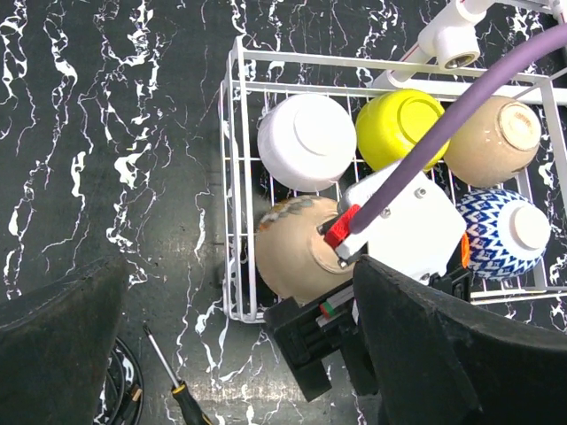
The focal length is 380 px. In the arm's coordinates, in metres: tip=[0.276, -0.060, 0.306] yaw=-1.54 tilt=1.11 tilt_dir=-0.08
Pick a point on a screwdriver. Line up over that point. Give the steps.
Screwdriver: pixel (188, 405)
Spot straight below the gripper: (181, 286)
Error right in the image ≈ 0.010 m
Error up in the image ≈ -0.120 m
Image right, in the arm's axes = (cos(yaw), sin(yaw)) = (cos(-1.54), sin(-1.54)) = (0.031, -1.000)
Image up, in the arm's axes = (-sin(yaw), cos(yaw)) = (1.000, 0.031)
Move = error right × image right + error up × image up = 0.010 × (0.031, -1.000) + (-0.120) × (1.000, 0.031) = (-0.120, -0.014) m
Goal = tip + move = (0.276, -0.060) + (-0.120, -0.014) = (0.156, -0.074) m
Distance to move = √((-0.120)² + (-0.014)²) = 0.121 m
Lined up before the move (within 0.02 m)? 0.121 ≥ 0.02, so no
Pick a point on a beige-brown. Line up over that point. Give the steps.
Beige-brown: pixel (293, 252)
Spot straight below the gripper: (181, 286)
Error right in the image ≈ 0.092 m
Error up in the image ≈ 0.029 m
Image right, in the arm's axes = (cos(yaw), sin(yaw)) = (cos(-1.54), sin(-1.54)) = (0.031, -1.000)
Image up, in the arm's axes = (-sin(yaw), cos(yaw)) = (1.000, 0.031)
Move = error right × image right + error up × image up = 0.092 × (0.031, -1.000) + 0.029 × (1.000, 0.031) = (0.032, -0.091) m
Goal = tip + move = (0.276, -0.060) + (0.032, -0.091) = (0.308, -0.151) m
Distance to move = √(0.032² + (-0.091)²) = 0.096 m
Lined up before the move (within 0.02 m)? 0.096 ≥ 0.02, so no
